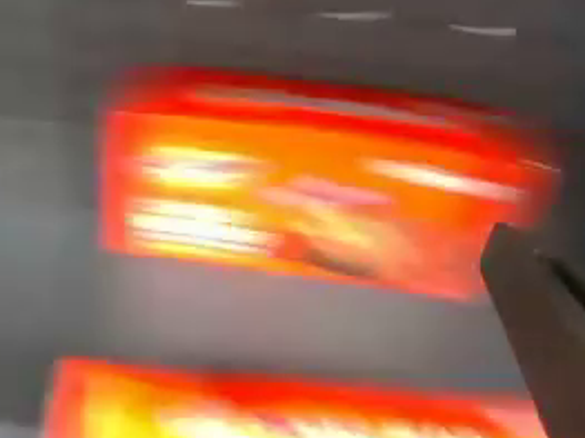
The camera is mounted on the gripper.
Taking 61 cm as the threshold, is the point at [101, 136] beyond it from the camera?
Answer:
No.
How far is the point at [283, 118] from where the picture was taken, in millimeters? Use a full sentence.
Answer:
The point at [283, 118] lies at roughly 371 mm from the camera.
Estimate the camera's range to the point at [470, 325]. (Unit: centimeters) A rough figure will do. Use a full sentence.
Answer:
The point at [470, 325] is at a depth of 43 cm.
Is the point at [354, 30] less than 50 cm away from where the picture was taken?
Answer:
Yes.
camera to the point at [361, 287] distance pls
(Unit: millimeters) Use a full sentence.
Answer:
Measured from the camera, the point at [361, 287] is 433 mm away.
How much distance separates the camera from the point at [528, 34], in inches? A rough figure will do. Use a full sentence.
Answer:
From where the picture was taken, the point at [528, 34] is about 14 in away.
